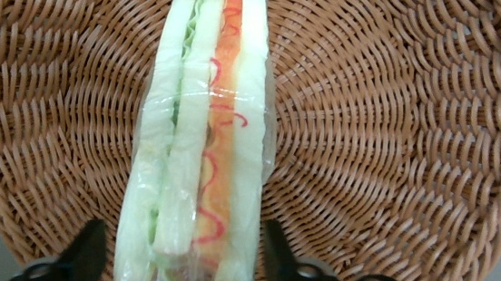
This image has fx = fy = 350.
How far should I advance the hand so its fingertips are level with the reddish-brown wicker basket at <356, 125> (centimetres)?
around 5.3cm
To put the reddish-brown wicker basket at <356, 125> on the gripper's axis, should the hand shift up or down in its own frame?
up
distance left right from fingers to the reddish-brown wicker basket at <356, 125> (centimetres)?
right 9.8cm
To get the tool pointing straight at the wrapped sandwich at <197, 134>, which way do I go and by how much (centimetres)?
right 0.6cm, up 5.1cm
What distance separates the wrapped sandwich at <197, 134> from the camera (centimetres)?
around 13.2cm
